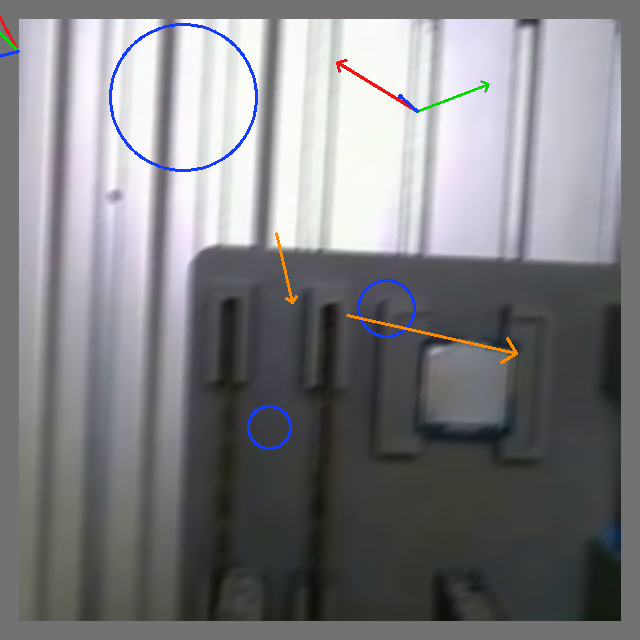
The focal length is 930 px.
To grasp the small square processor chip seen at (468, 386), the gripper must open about 32 mm.
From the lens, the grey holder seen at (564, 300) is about 353 mm away.
